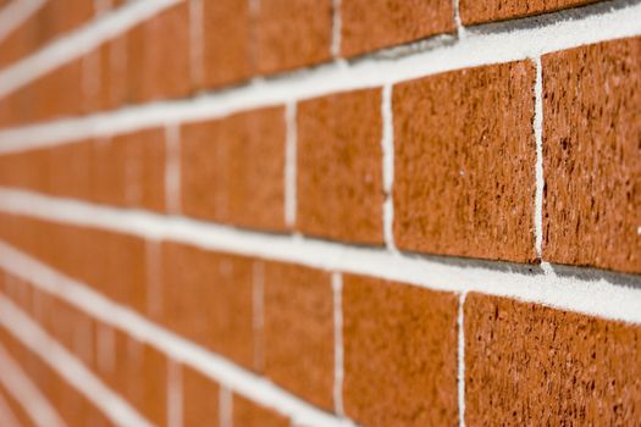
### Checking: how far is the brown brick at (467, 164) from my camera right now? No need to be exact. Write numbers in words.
Four hundred forty-two millimetres

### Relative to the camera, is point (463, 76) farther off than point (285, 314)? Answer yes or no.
No

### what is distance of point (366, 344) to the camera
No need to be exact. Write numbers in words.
Five hundred eight millimetres

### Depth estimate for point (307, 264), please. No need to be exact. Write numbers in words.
Five hundred fifty-three millimetres

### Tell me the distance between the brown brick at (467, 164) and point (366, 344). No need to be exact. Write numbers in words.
Ninety-eight millimetres

